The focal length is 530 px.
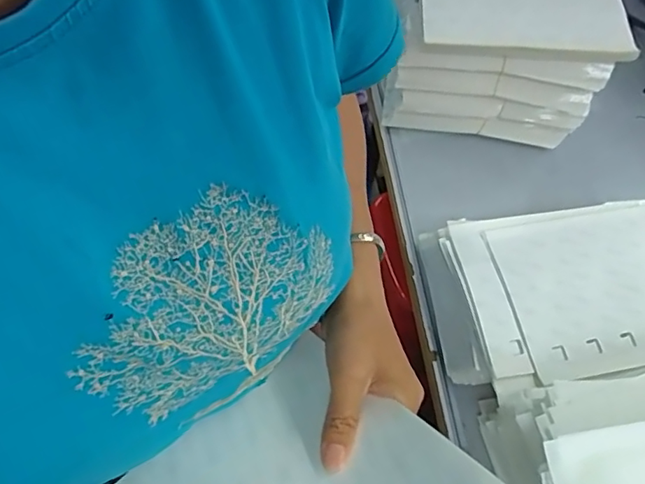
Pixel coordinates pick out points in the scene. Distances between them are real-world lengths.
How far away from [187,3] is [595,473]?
0.37 metres

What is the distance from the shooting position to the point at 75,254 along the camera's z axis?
21.8 cm

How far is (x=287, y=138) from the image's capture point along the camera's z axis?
0.26 meters

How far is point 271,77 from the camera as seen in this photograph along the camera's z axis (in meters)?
0.24

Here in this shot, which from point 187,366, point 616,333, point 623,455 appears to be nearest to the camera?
point 187,366

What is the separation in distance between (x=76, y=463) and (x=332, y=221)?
0.18 meters

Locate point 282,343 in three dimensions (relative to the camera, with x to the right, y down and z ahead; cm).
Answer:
(-2.4, 6.1, 31.5)

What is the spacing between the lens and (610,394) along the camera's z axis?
0.41m

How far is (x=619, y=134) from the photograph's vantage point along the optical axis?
67.8cm

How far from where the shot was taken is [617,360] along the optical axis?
502 millimetres

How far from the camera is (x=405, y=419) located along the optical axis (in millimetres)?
318

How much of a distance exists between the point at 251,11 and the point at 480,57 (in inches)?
16.41

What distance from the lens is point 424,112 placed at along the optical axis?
2.131ft

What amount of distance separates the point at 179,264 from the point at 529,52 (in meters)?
0.47

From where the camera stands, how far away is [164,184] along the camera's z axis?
0.23 m

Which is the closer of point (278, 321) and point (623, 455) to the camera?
point (278, 321)

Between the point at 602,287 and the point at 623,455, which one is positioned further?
the point at 602,287

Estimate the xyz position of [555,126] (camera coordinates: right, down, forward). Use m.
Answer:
(0.274, -0.136, 0.624)

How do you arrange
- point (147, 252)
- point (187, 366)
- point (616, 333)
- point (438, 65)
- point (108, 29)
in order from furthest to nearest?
point (438, 65) > point (616, 333) > point (187, 366) > point (147, 252) > point (108, 29)

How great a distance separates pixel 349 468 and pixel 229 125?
0.21m

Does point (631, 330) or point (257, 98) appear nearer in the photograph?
point (257, 98)

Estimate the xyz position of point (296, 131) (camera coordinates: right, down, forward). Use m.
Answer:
(-0.013, -0.054, 0.263)

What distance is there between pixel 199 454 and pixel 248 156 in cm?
20.6
